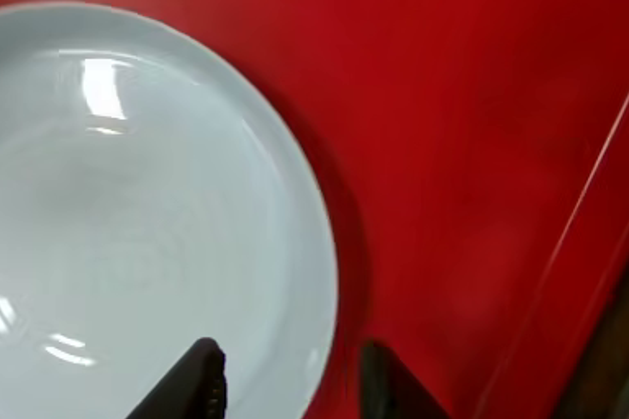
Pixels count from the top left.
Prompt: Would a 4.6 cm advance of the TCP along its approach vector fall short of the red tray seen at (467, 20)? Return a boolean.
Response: true

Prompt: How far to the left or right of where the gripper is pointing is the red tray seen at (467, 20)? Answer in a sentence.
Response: To line the gripper up with the red tray seen at (467, 20), it needs to move 6.0 cm to the right.

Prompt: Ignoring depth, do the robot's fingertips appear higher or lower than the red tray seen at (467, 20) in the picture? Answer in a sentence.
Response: In the picture, the robot's fingertips appear lower than the red tray seen at (467, 20).

